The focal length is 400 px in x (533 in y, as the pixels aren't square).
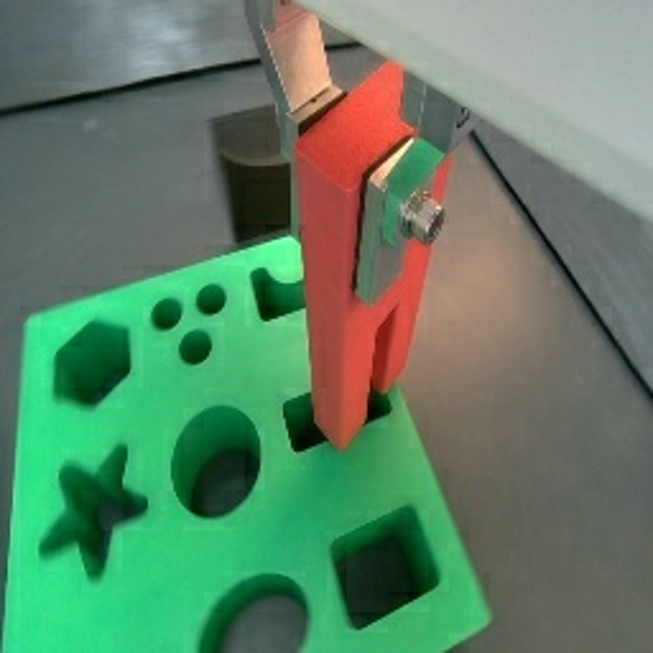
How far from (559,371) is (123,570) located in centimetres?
33.1

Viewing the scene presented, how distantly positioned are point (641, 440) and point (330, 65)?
460mm

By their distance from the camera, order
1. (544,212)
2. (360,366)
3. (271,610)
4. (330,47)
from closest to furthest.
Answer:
(360,366) < (271,610) < (544,212) < (330,47)

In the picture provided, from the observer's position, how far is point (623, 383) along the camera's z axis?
0.32 metres

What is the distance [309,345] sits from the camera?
0.19m

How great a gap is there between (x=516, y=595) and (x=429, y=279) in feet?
0.66

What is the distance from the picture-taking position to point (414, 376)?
1.054ft

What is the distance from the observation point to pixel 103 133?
1.485 ft

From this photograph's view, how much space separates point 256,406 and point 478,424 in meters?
0.17

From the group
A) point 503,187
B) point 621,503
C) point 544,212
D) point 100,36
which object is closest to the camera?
point 621,503

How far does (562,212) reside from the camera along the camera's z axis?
0.38 metres

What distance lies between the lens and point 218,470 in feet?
0.92

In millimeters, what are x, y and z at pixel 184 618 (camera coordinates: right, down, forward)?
(-67, 109, 199)

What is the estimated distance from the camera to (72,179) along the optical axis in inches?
16.42

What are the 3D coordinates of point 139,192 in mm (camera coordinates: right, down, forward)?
(-185, -106, 410)

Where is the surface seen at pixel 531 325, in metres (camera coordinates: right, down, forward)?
(0.186, -0.003, 0.347)

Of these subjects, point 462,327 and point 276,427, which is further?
point 462,327

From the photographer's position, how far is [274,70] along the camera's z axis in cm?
12.0

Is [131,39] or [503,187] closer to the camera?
[503,187]

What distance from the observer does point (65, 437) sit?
0.24 metres

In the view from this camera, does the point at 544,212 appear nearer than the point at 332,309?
No

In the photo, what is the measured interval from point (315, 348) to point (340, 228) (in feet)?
0.22

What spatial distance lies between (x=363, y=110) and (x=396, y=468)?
6.35 inches
